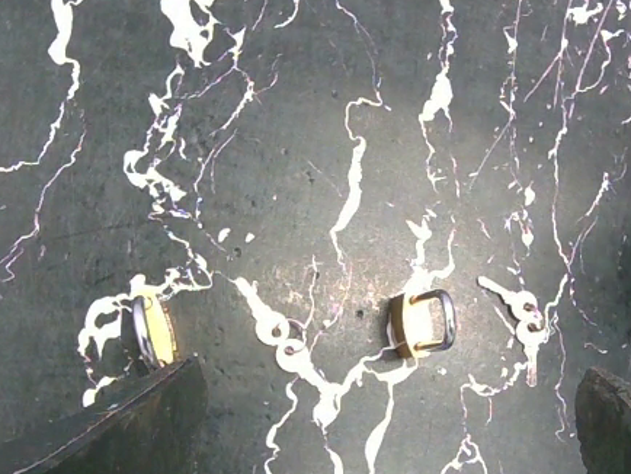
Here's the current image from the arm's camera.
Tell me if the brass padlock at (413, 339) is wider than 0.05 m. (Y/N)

N

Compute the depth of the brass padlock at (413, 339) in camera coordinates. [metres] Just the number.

0.285

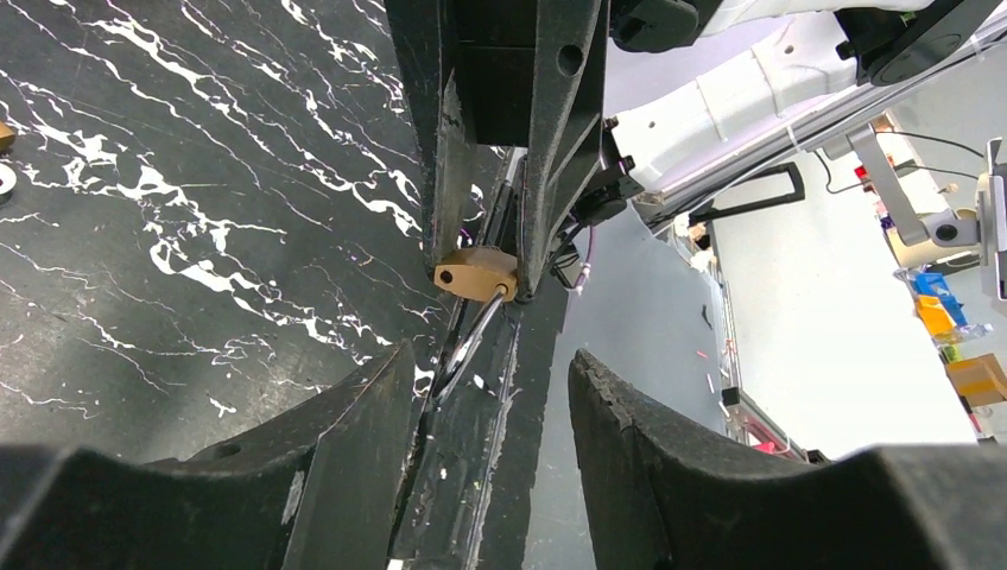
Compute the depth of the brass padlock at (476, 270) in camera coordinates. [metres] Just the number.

0.185

